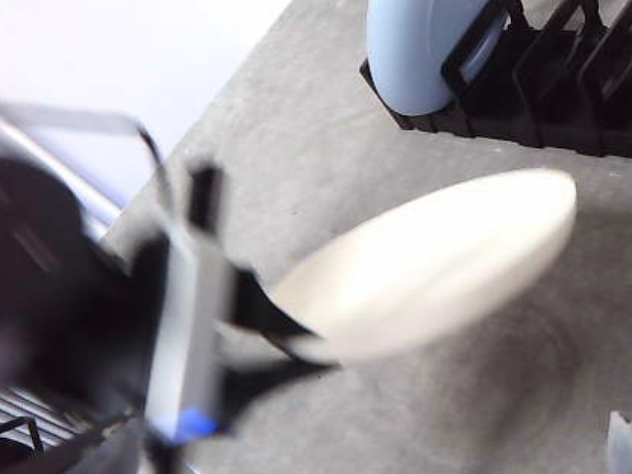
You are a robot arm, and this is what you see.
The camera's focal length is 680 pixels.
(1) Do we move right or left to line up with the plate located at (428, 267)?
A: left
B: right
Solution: B: right
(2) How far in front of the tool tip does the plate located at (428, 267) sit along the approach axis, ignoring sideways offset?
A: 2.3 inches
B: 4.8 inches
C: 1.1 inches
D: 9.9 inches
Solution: D: 9.9 inches
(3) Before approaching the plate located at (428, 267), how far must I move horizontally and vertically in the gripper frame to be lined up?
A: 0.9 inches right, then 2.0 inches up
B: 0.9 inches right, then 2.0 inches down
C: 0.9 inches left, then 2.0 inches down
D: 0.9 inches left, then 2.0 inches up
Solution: B: 0.9 inches right, then 2.0 inches down
